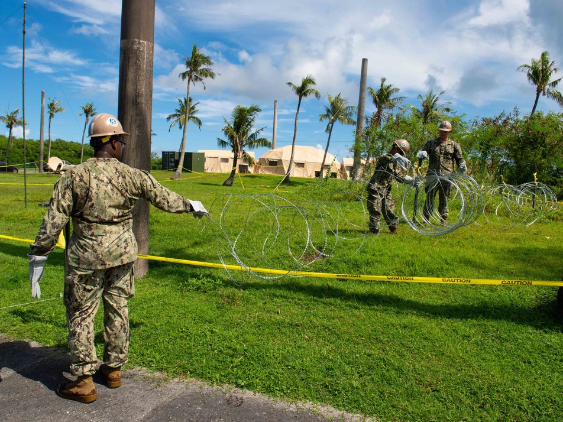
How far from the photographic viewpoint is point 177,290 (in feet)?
17.7

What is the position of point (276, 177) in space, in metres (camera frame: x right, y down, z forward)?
(-0.51, -3.43, 42.50)

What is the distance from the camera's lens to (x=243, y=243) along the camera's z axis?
7332 mm

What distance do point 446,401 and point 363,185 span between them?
9542mm

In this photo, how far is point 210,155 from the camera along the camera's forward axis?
56.1 meters

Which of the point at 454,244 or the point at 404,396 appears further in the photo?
the point at 454,244

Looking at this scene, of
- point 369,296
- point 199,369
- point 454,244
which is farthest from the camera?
point 454,244

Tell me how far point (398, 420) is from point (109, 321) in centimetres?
229

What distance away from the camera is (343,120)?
122ft

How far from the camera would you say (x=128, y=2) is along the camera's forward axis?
17.9 ft

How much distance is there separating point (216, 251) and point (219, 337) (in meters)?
3.07

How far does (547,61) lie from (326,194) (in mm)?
36293

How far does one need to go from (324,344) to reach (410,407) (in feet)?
3.58

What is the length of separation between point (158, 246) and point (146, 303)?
2.58 m

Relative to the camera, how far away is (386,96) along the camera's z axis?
37429 mm

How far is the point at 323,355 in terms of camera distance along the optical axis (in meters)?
3.79

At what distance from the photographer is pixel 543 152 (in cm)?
1588

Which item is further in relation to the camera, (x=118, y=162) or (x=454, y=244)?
(x=454, y=244)

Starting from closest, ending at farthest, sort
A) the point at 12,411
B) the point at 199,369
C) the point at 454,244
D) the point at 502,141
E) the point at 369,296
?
the point at 12,411
the point at 199,369
the point at 369,296
the point at 454,244
the point at 502,141

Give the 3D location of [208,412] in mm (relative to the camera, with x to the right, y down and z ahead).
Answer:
(-522, 1438, 3007)

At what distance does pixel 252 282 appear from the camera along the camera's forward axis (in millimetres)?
5599

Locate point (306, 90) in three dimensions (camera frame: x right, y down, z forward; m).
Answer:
(2.18, -10.46, 36.67)

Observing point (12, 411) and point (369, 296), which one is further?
point (369, 296)
